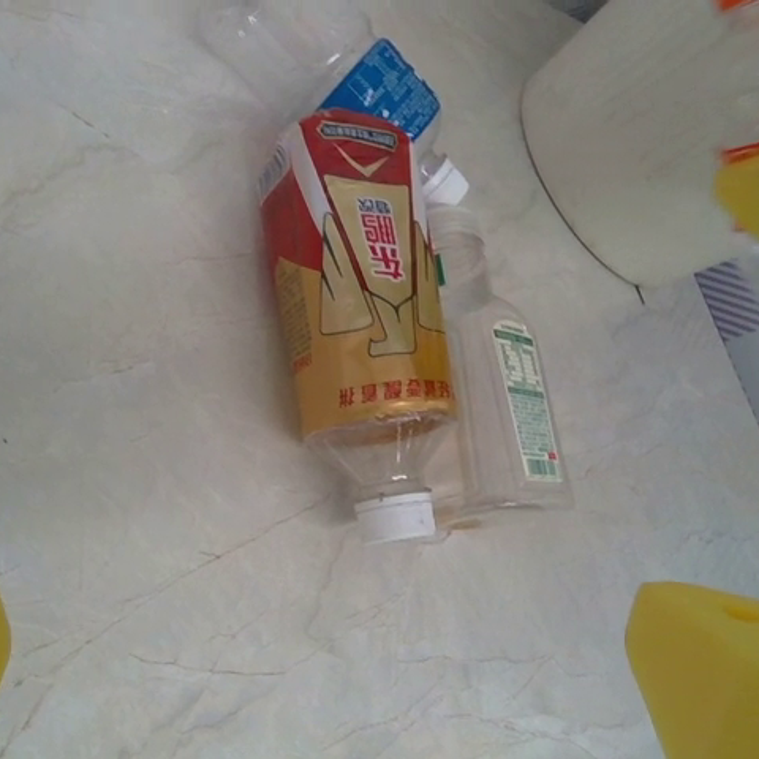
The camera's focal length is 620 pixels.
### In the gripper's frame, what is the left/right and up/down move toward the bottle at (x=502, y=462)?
right 79 millimeters and down 71 millimeters

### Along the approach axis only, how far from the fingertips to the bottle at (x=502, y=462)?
approx. 149 millimeters

